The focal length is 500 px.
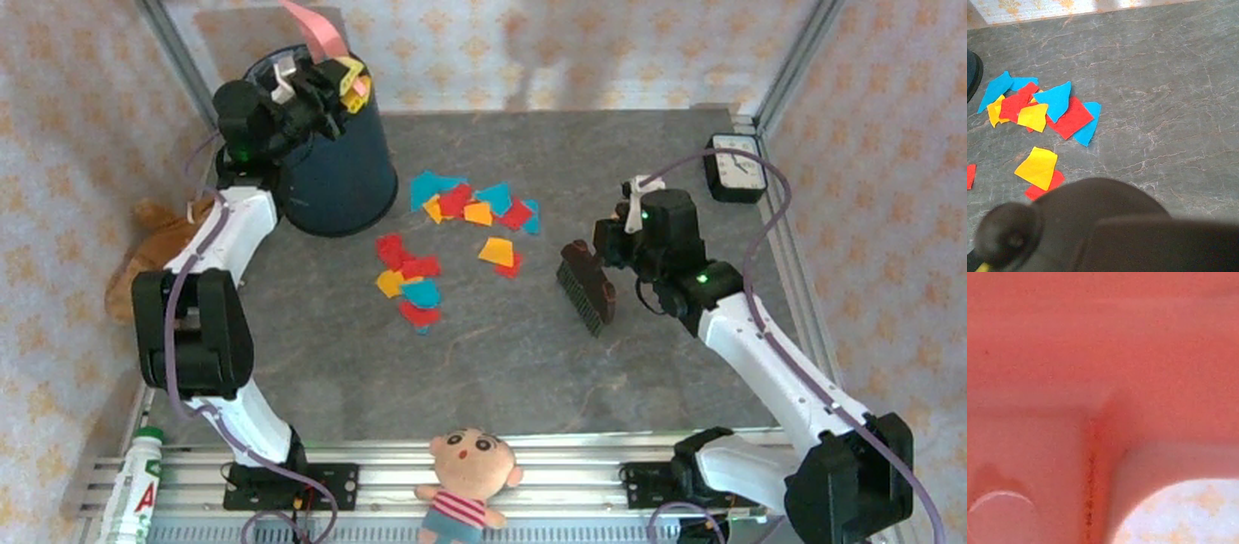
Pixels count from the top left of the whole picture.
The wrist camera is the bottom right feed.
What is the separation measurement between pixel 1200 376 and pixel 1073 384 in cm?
1.6

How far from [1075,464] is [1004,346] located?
0.019 metres

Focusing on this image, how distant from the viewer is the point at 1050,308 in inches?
2.81

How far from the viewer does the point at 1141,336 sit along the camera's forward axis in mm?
71

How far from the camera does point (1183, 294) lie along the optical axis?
75mm

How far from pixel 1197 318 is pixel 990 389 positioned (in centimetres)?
3.3

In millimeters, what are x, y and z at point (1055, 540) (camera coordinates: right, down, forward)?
(-6, 17, 66)

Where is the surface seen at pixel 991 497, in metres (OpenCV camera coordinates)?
(-0.014, 0.011, 0.062)

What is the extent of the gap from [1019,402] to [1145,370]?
0.057 ft

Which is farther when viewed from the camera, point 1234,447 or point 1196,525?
point 1196,525

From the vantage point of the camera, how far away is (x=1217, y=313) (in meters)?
0.075

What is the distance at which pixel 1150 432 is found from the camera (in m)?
0.056

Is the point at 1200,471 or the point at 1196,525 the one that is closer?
the point at 1200,471

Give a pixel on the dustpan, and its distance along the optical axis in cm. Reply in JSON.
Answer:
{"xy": [1003, 285], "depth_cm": 7.1}

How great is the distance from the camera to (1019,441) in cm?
5.9

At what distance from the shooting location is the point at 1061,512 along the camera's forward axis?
0.064m

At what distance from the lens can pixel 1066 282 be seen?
72 millimetres

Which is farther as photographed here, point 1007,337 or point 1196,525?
point 1196,525
